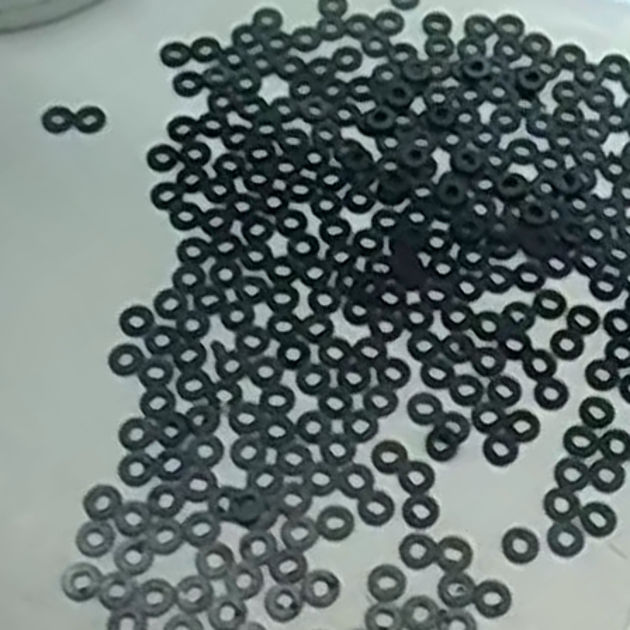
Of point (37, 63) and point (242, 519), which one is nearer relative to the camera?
point (242, 519)

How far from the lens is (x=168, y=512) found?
1.010 ft

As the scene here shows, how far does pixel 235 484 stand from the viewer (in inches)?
12.26

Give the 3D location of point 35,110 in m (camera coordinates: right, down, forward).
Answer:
(-0.093, -0.068, 0.378)

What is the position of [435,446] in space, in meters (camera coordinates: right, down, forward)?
(0.036, 0.039, 0.314)

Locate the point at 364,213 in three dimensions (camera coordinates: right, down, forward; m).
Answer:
(0.017, -0.033, 0.356)

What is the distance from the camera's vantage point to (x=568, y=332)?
1.089 ft

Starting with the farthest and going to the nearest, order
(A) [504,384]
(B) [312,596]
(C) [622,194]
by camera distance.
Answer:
(C) [622,194], (A) [504,384], (B) [312,596]

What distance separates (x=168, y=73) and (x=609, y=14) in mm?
162

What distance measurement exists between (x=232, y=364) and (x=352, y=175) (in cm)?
7.9

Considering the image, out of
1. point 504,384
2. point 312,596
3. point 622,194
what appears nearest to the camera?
point 312,596

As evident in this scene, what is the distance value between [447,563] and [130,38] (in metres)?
0.22

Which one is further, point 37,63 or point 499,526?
point 37,63

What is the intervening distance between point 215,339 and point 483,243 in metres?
0.09

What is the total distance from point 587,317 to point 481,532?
80 millimetres

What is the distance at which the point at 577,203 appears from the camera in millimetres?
355

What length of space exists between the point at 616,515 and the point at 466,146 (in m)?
0.14

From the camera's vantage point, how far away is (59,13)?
15.62 inches

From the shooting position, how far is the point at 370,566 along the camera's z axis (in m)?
0.30

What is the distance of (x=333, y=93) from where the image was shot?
1.245 ft

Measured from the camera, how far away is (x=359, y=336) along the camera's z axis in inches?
13.13

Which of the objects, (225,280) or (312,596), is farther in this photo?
(225,280)

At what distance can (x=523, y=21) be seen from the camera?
392mm
